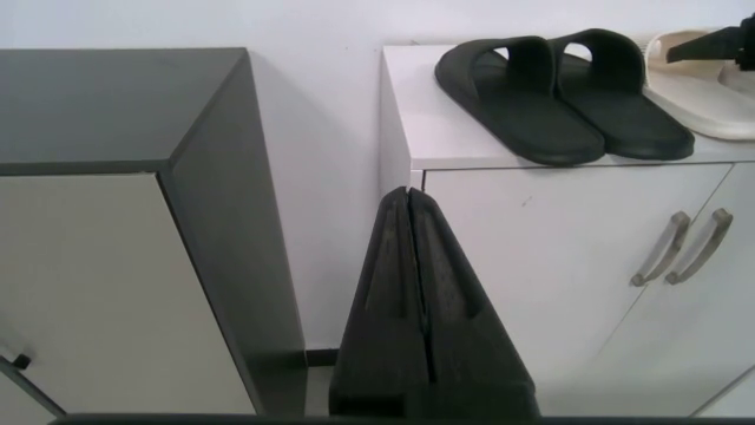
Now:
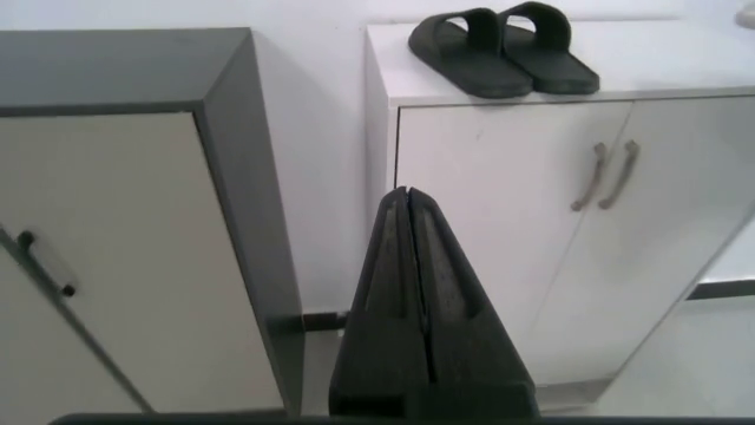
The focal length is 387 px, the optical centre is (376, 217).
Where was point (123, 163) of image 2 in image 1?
[72, 231]
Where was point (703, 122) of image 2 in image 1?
out of view
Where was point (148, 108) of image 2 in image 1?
[98, 168]
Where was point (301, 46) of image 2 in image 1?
[307, 68]
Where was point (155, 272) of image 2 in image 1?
[124, 343]
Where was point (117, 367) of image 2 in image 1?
out of view
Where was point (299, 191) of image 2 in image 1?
[303, 225]
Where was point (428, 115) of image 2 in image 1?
[462, 178]
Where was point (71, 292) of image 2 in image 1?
[25, 363]
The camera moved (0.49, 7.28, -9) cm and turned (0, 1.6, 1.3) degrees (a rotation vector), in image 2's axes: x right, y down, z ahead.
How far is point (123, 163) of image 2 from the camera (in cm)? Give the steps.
Same point in image 1: (72, 231)
Lens distortion: small
Corrected for the turn = (72, 231) rotated by (0, -1.6, -1.3) degrees = (55, 238)
Shift in y = 238 - 163 = 75 px
Pixels from centre = 238 - 217 = 21 px
Depth = (focal length * move down - pixels from centre * move ahead) / shift = (387 * 7.28 - 21 * (-9)) / 75 = (2817.36 - (-189)) / 75 = 3006.36 / 75 = 40.1 cm
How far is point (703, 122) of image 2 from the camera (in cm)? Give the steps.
Same point in image 1: out of view, so can't triangulate
Depth by eye ~ 42.7 cm
